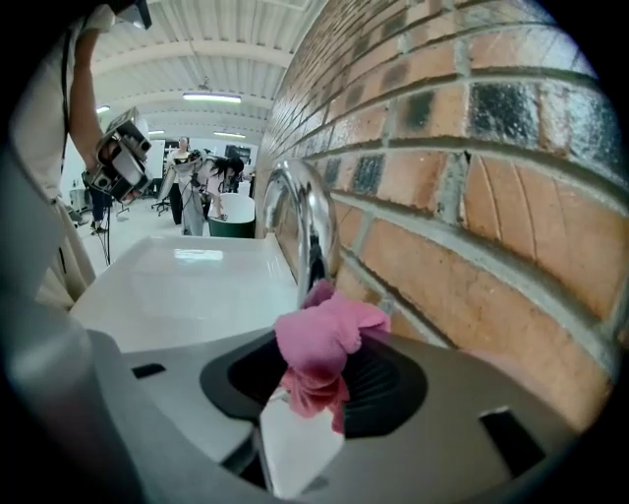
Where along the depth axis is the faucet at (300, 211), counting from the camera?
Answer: 3.2 in.
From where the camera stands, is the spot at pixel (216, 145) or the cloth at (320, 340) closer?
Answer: The cloth at (320, 340).
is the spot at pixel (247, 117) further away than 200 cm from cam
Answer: Yes.
